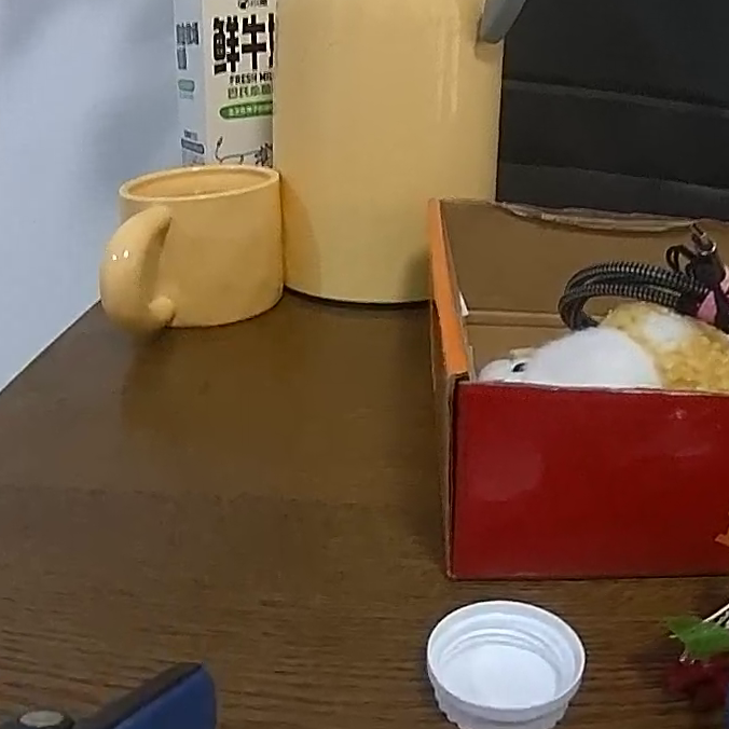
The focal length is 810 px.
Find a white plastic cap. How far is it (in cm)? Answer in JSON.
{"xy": [505, 663], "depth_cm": 20.6}
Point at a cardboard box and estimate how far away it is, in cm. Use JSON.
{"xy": [564, 483], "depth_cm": 23.6}
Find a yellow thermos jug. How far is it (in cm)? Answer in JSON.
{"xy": [390, 11], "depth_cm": 38.1}
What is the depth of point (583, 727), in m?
0.21
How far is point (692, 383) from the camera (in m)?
0.30
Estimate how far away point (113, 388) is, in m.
0.37
